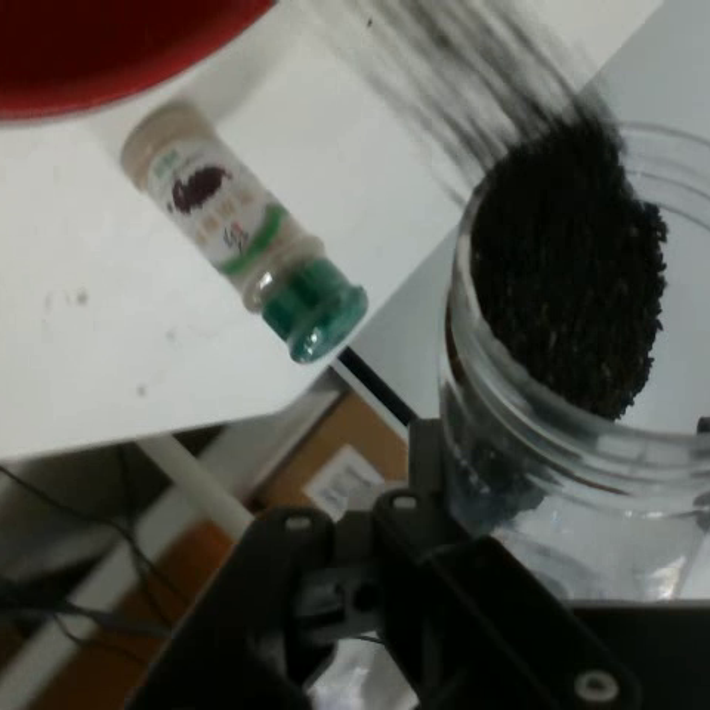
The longest side of the spice bottle is approximately 10.8 cm.
The span of the spice bottle from edge to edge is 3.4 cm.
The camera is separated from the spice bottle by 33.0 cm.
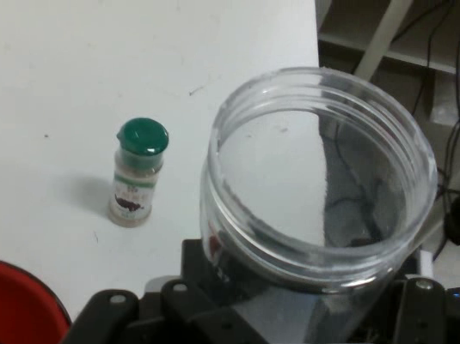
The camera is separated from the spice bottle by 37.9 cm.
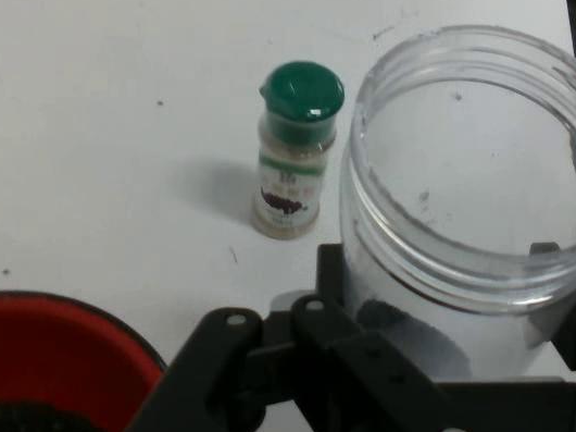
The camera is separated from the red bowl by 27.6 cm.
